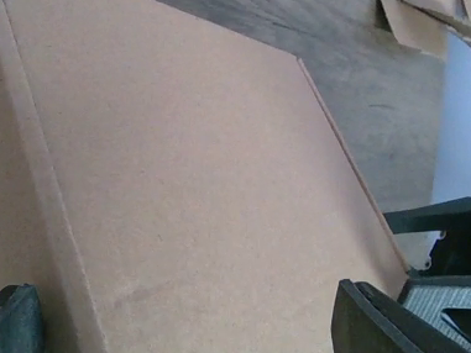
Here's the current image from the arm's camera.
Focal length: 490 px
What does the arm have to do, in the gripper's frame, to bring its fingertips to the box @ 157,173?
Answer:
Left 8 millimeters / up 6 millimeters / forward 45 millimeters
